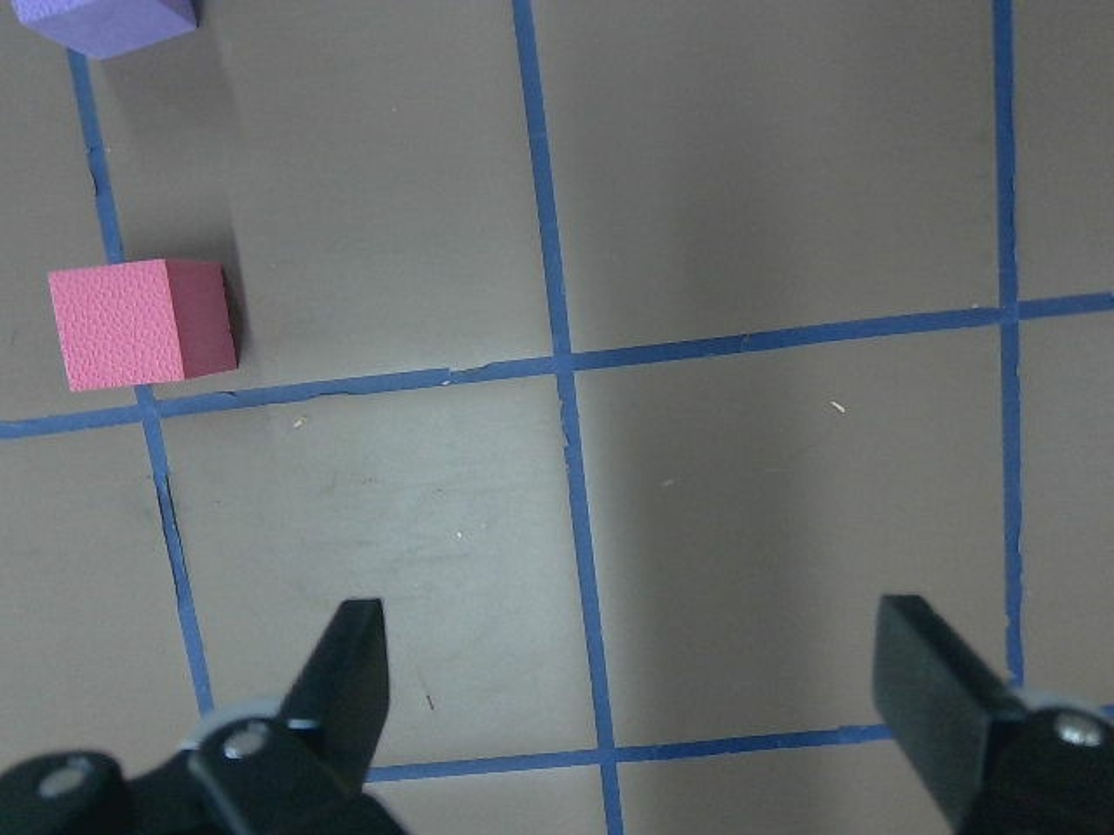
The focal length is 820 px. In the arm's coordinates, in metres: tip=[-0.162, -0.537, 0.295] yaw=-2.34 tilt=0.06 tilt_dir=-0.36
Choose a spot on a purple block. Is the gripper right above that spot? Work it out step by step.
Purple block: pixel (94, 26)
Spot straight below the gripper: (617, 405)
Offset right in the image ≈ -0.250 m
Offset up in the image ≈ 0.192 m
Image right, in the arm's axes = (cos(yaw), sin(yaw)) = (cos(-2.34), sin(-2.34)) = (-0.696, -0.718)
Image up, in the arm's axes = (-sin(yaw), cos(yaw)) = (0.718, -0.696)
Move = offset right × image right + offset up × image up = -0.250 × (-0.696, -0.718) + 0.192 × (0.718, -0.696) = (0.312, 0.046) m
Goal = tip + move = (-0.162, -0.537) + (0.312, 0.046) = (0.150, -0.491) m
Distance to move = √(0.312² + 0.046²) = 0.315 m
Lined up (within 0.02 m)? 0.315 ≥ 0.02, so no
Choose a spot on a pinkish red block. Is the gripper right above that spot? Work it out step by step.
Pinkish red block: pixel (141, 320)
Spot straight below the gripper: (617, 405)
Offset right in the image ≈ -0.229 m
Offset up in the image ≈ 0.051 m
Image right, in the arm's axes = (cos(yaw), sin(yaw)) = (cos(-2.34), sin(-2.34)) = (-0.696, -0.718)
Image up, in the arm's axes = (-sin(yaw), cos(yaw)) = (0.718, -0.696)
Move = offset right × image right + offset up × image up = -0.229 × (-0.696, -0.718) + 0.051 × (0.718, -0.696) = (0.196, 0.129) m
Goal = tip + move = (-0.162, -0.537) + (0.196, 0.129) = (0.034, -0.408) m
Distance to move = √(0.196² + 0.129²) = 0.235 m
Lined up (within 0.02 m)? 0.235 ≥ 0.02, so no
